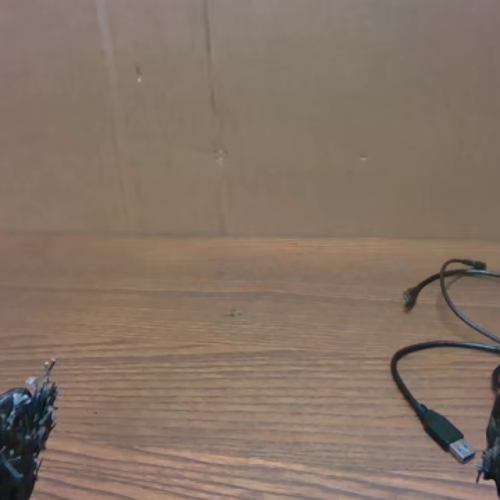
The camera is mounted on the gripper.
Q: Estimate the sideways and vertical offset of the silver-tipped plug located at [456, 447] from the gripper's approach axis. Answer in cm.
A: right 12.3 centimeters, down 17.5 centimeters
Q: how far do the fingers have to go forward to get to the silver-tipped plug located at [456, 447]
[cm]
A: ~14.7 centimeters
